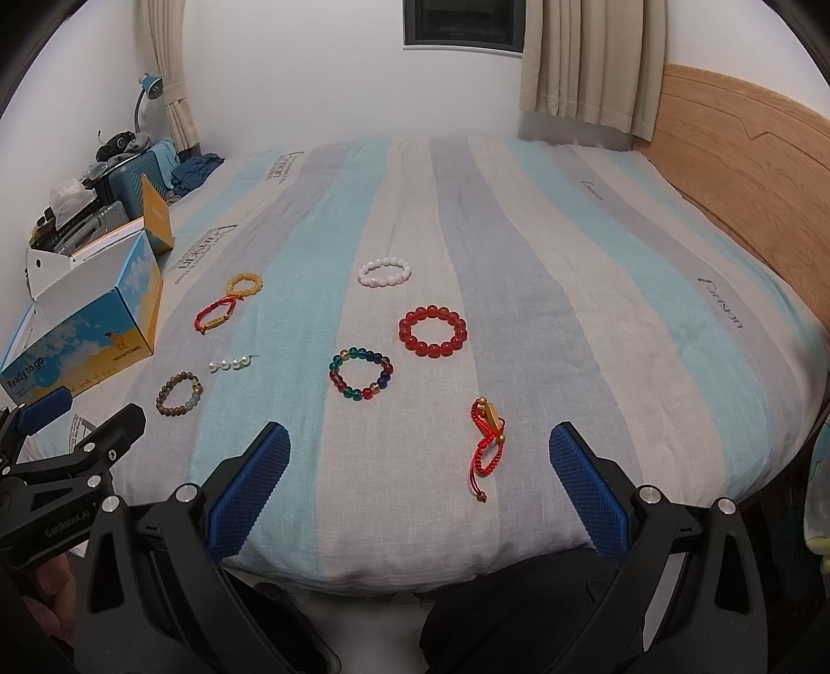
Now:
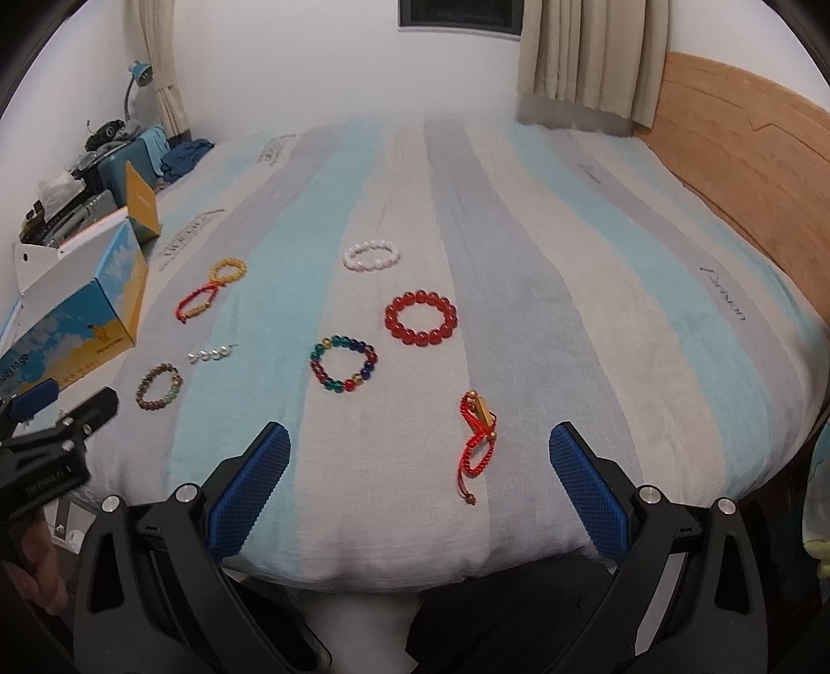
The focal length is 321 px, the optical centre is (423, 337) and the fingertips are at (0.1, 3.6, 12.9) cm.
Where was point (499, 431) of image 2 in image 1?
[506, 434]
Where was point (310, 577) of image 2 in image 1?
[328, 575]
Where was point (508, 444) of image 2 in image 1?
[509, 444]
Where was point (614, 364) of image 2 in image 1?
[614, 367]
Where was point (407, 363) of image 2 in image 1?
[421, 373]
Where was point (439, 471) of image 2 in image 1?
[451, 471]
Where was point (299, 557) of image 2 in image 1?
[319, 555]
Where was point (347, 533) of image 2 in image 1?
[365, 531]
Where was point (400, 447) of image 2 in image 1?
[415, 450]
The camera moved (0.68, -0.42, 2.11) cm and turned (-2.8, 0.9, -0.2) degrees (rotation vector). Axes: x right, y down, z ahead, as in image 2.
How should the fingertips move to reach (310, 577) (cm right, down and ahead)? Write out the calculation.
Same point in image 1: (328, 575)
Lens distortion: too large to triangulate
Depth by eye ≈ 18.0 cm
Right of the camera ≈ -8.5 cm
Down from the camera ≈ 18.1 cm
Offset = (right, down, depth) − fingertips = (-8.5, 18.1, 18.0) − (0.1, 3.6, 12.9) = (-8.6, 14.5, 5.1) cm
If I closed now, would that point be between the fingertips? no
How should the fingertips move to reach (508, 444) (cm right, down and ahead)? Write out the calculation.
Same point in image 1: (509, 444)
Lens distortion: too large to triangulate
Depth by eye ≈ 24.4 cm
Right of the camera ≈ 6.9 cm
Down from the camera ≈ 8.6 cm
Offset = (right, down, depth) − fingertips = (6.9, 8.6, 24.4) − (0.1, 3.6, 12.9) = (6.8, 5.0, 11.5) cm
If I closed now, would that point be between the fingertips? no
